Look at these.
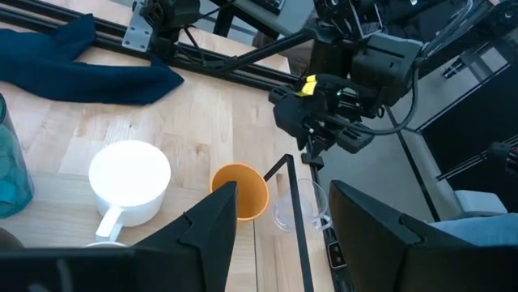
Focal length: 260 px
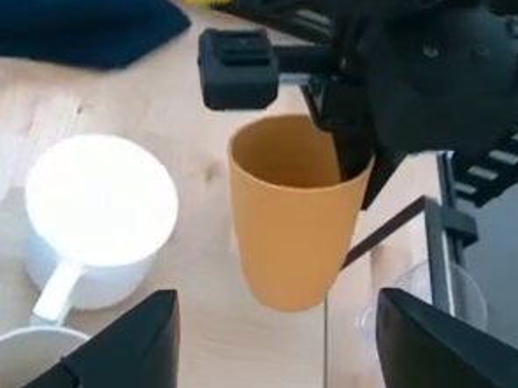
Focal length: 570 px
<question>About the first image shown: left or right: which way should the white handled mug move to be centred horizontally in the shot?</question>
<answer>right</answer>
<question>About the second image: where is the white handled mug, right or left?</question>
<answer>left</answer>
